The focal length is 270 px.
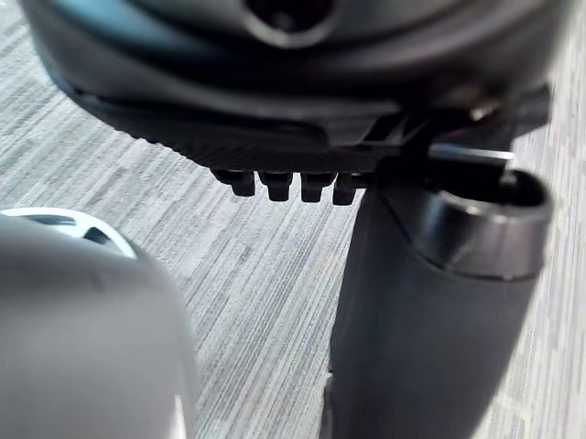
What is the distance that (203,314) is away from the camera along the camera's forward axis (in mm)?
517

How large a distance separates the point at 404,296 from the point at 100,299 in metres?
0.21

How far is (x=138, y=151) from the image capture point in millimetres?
518

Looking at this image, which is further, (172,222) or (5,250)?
(172,222)

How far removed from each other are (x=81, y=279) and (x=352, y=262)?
0.580 feet

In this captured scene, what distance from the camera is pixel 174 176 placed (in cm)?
53.7

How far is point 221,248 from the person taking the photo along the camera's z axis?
0.55 m

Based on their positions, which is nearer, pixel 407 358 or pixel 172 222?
pixel 407 358

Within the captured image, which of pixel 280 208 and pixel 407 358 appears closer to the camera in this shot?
pixel 407 358

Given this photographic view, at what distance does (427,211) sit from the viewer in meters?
0.05

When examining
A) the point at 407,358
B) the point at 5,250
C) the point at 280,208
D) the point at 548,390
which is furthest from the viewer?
the point at 548,390

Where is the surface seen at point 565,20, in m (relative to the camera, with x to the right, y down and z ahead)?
(0.077, -0.063, 0.076)

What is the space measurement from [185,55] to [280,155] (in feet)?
0.08

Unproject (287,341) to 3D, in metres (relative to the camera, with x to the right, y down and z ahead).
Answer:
(-0.036, 0.227, 0.575)

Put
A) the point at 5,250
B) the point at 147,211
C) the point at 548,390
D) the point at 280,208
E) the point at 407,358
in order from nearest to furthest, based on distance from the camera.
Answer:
the point at 407,358, the point at 5,250, the point at 147,211, the point at 280,208, the point at 548,390

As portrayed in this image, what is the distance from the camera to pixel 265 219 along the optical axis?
600 millimetres

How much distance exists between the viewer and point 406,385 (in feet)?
0.17

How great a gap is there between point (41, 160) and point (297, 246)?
0.48 meters

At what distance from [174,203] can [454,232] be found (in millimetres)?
561

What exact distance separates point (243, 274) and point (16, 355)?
42.0 centimetres

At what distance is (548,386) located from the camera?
0.93 meters

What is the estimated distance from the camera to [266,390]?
0.54m

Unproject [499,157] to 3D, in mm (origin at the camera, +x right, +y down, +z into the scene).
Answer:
(34, -13, 47)
